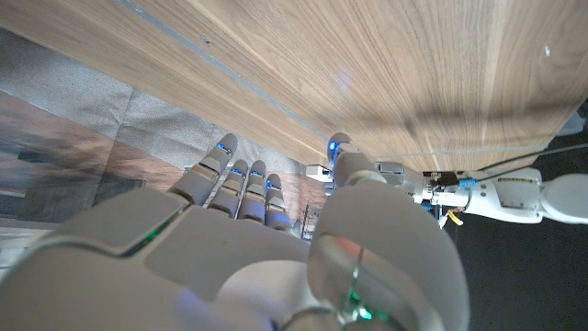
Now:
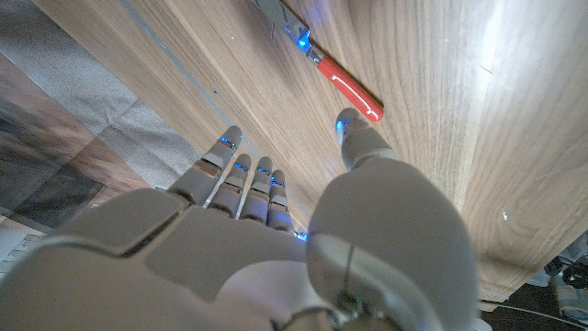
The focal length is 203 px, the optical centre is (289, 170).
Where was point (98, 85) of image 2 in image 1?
[92, 88]
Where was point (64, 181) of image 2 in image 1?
[110, 188]
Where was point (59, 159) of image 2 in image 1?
[95, 171]
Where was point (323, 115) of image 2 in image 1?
[330, 15]
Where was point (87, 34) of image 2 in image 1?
[58, 34]
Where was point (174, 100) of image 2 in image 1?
[169, 73]
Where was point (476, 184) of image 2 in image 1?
[513, 25]
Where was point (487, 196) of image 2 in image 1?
[526, 34]
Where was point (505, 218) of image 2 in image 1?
[548, 53]
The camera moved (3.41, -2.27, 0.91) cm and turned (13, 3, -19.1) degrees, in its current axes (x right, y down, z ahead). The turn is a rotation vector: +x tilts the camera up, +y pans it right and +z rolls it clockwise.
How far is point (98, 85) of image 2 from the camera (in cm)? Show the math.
In image 1: (92, 88)
Lens distortion: small, but non-square pixels can throw off triangulation
Depth ≈ 44.5 cm
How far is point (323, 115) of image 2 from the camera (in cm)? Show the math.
In image 1: (330, 15)
Lens distortion: small, but non-square pixels can throw off triangulation
Depth ≈ 26.6 cm
